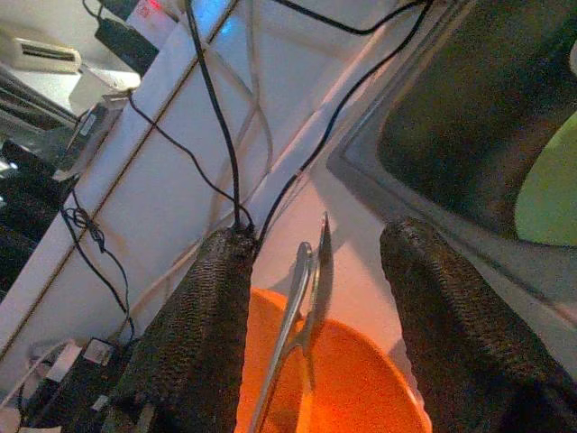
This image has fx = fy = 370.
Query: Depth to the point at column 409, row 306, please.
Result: 8.8 cm
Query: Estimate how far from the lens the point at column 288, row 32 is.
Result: 43.1 cm
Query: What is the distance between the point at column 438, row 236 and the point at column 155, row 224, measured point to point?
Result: 46.3 cm
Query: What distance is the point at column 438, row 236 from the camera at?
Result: 8.9 cm
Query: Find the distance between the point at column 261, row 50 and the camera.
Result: 43.2 cm
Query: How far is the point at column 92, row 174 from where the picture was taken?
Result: 45.5 cm
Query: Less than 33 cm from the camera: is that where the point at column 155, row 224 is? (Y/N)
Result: N
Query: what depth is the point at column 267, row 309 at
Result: 21.2 cm
